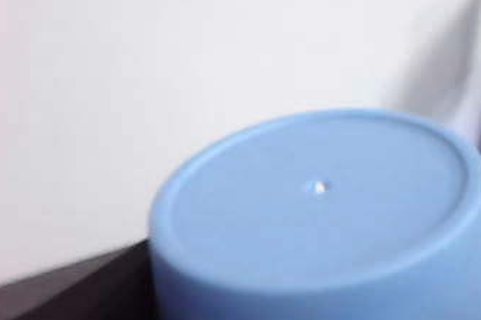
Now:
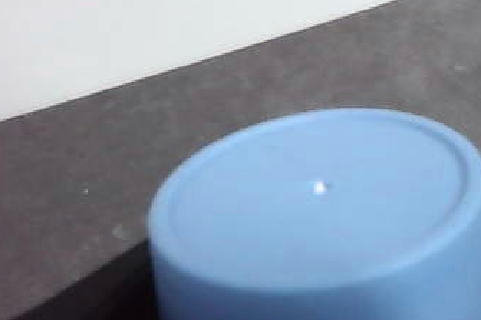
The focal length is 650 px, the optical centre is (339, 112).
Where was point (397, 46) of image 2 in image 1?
hidden
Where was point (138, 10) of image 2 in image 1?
[18, 208]
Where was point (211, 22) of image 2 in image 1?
[79, 218]
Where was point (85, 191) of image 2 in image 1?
out of view
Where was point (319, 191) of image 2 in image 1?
moved
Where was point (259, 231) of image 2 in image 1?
moved
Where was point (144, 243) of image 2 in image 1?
on the gripper
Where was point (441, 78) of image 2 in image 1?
hidden
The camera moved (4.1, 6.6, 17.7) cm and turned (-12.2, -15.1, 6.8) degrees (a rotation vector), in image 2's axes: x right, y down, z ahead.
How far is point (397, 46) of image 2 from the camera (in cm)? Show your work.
Same point in image 1: hidden, so can't triangulate
Depth by eye ≈ 69.7 cm
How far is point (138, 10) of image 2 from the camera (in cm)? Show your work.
Same point in image 1: (18, 208)
Lens distortion: small
With the camera's turn undone = (18, 208) rotated by (12.2, 15.1, -6.8) degrees = (217, 90)
Disparity in y = 90 − 10 = 80 px
Pixels from centre = 90 − 112 = -22 px
Depth = (focal length × move down − pixels from centre × move ahead) / disparity = (650 × 6.6 − (-22) × 17.7) / 80 = (4290 − (-389.4)) / 80 = 4679.4 / 80 = 58.5 cm
